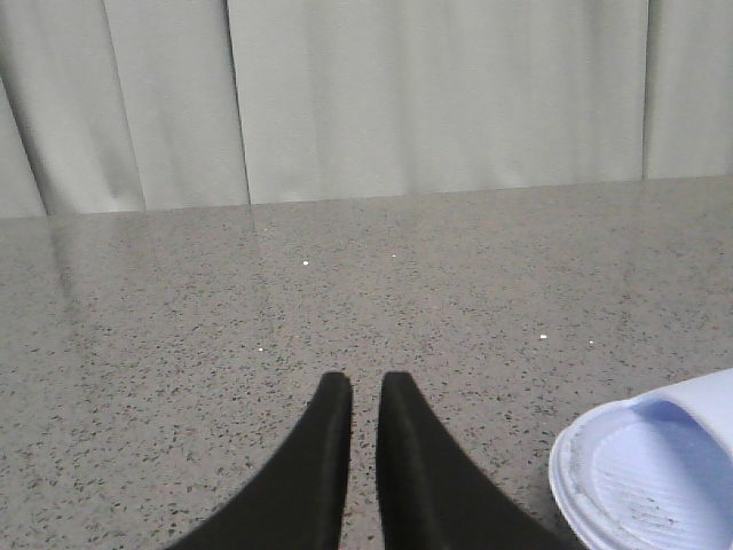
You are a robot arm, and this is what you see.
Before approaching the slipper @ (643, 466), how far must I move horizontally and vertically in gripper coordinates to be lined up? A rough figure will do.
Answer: right: 0.10 m, down: 0.07 m
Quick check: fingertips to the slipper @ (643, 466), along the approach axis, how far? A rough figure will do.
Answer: around 0.07 m
